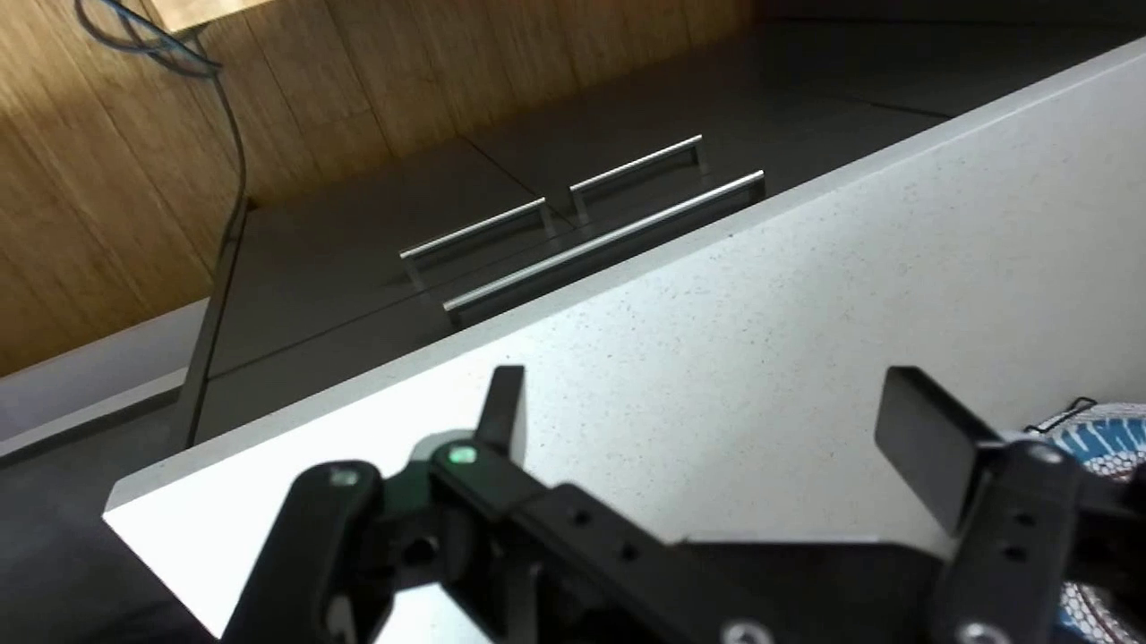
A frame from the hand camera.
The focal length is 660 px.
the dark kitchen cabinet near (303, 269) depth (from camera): 838 millimetres
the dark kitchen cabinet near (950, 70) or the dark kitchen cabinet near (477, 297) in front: the dark kitchen cabinet near (477, 297)
